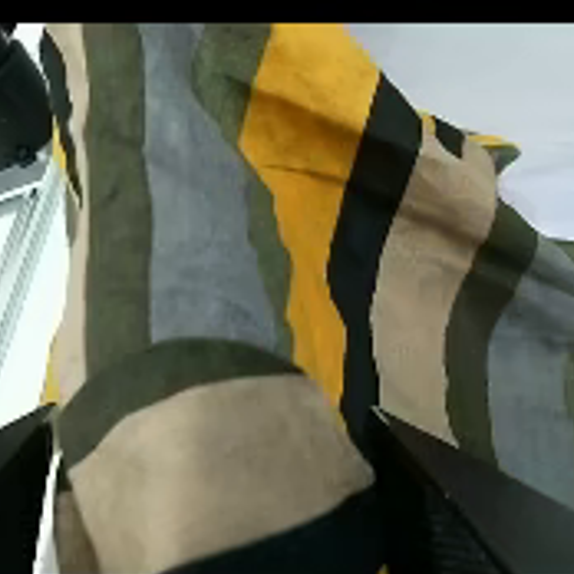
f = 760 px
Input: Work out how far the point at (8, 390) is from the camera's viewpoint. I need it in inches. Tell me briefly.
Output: Roughly 18.2 inches from the viewpoint.
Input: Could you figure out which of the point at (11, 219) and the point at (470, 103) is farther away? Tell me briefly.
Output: The farther one is the point at (11, 219).
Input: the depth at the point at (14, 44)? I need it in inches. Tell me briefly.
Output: 24.4 inches from the camera.
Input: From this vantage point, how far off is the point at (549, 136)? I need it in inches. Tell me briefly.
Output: Close to 16.7 inches.
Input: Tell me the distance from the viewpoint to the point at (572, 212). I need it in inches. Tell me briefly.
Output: Approximately 15.0 inches.
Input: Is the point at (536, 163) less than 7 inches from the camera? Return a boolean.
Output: false
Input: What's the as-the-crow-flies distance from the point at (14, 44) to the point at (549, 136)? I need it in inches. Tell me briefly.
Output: Estimated: 16.9 inches.
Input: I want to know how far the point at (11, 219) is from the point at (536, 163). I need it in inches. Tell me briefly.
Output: They're about 15.8 inches apart.
